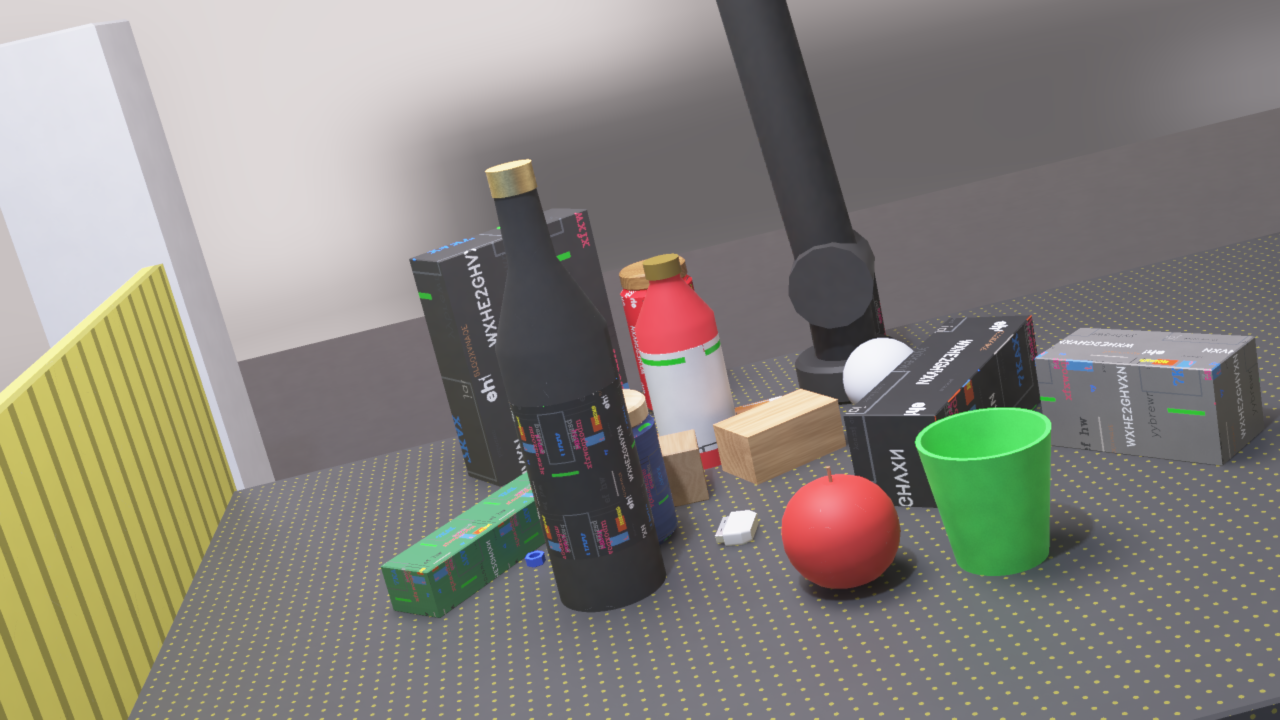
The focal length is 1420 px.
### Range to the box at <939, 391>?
101.1 cm

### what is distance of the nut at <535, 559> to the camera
105.1 cm

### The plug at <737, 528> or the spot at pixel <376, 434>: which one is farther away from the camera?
The spot at pixel <376, 434>

